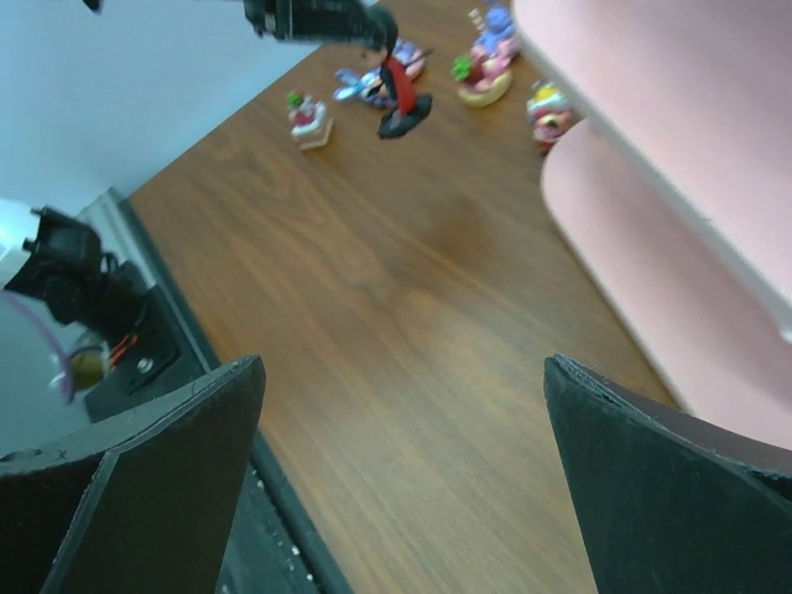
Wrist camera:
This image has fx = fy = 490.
end effector to the black-haired figurine at pixel (413, 108) axial ... 32 centimeters
